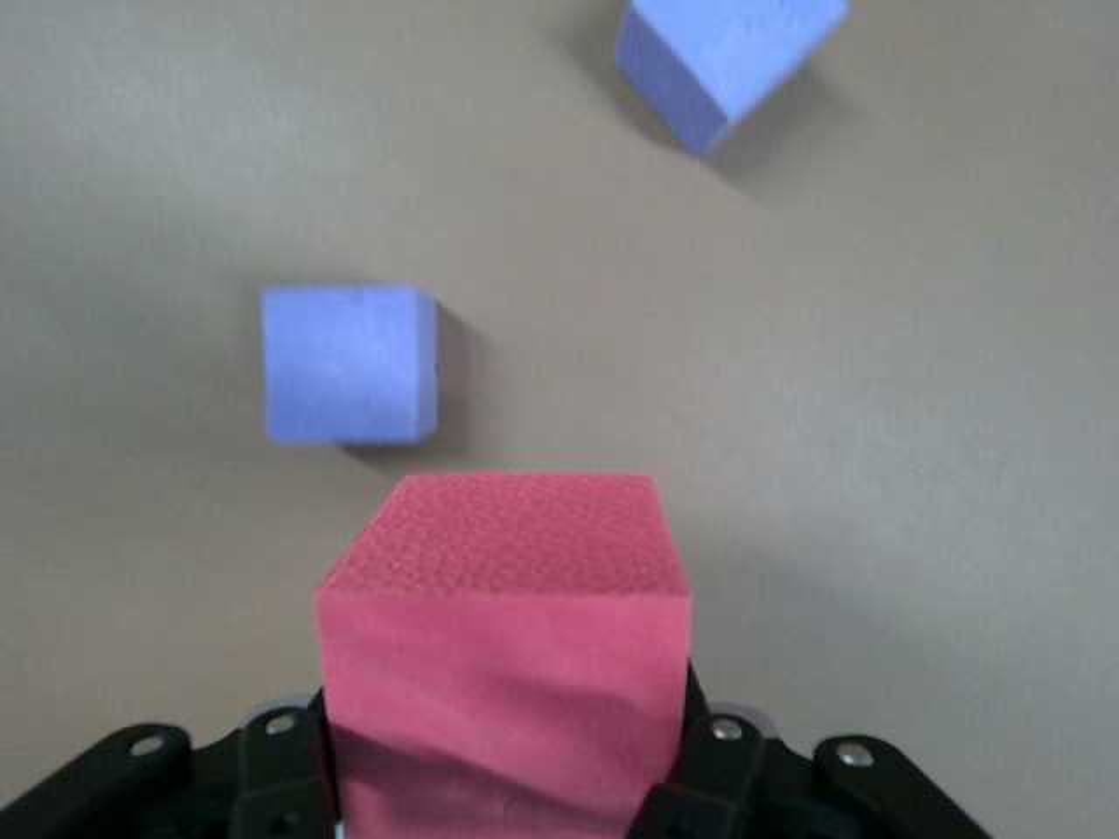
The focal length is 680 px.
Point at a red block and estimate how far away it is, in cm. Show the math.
Position in the image: (507, 612)
Opposite edges: (322, 657), (686, 657)
Size in the image = 686 - 322 = 364 px
Physical size ≈ 6.1 cm
Distance from the camera = focal length · physical size / size in the image = 680 · 6.1 / 364 = 11.4 cm
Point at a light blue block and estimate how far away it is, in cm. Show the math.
Position in the image: (352, 380)
Opposite edges: (349, 287), (351, 443)
Size in the image = √((351 - 349)² + (443 - 287)²) = 156 px
Physical size ≈ 6.0 cm
Distance from the camera = focal length · physical size / size in the image = 680 · 6.0 / 156 = 26.2 cm
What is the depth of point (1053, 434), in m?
0.339
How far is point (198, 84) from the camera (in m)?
0.301
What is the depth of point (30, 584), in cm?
32.3
